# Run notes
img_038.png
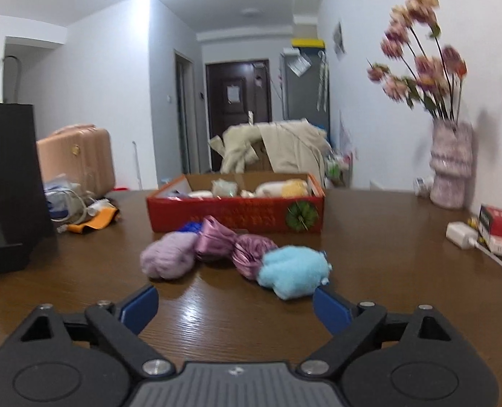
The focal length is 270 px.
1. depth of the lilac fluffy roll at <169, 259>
33.2 centimetres
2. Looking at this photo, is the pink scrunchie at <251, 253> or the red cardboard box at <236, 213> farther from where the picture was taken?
the red cardboard box
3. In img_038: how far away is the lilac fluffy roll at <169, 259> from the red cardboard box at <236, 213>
17.2 centimetres
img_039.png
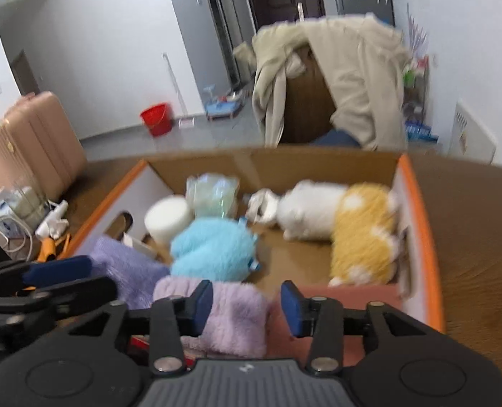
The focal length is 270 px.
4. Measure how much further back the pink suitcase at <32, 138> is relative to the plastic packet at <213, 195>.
10.1 centimetres
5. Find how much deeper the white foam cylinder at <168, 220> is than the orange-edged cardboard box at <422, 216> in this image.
12.2 centimetres
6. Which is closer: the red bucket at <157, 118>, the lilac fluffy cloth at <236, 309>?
the lilac fluffy cloth
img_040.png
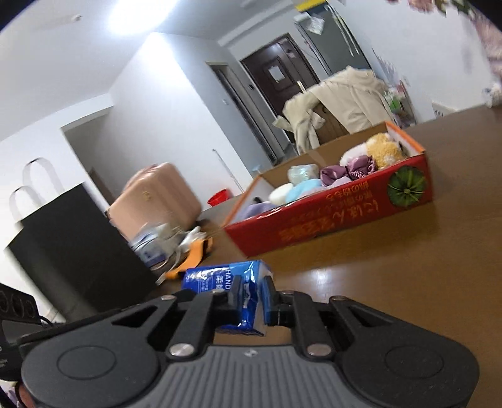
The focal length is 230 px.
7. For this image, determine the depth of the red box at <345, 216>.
30.4 centimetres
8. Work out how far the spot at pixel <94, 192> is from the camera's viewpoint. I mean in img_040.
244.3 centimetres
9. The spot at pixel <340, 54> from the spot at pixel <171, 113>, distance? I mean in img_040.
231.3 centimetres
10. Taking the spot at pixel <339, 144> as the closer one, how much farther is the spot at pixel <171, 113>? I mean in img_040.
227.8 centimetres
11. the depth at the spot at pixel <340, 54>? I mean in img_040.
210.0 centimetres
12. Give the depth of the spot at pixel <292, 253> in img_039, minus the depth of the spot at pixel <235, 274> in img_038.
-9.2 centimetres
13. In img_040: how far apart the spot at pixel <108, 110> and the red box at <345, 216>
401.9 centimetres
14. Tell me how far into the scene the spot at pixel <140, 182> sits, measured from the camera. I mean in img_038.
301.8 centimetres
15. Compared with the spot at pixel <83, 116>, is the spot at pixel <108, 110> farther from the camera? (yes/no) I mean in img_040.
yes
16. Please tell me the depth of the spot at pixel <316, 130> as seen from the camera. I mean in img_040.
103.0 centimetres
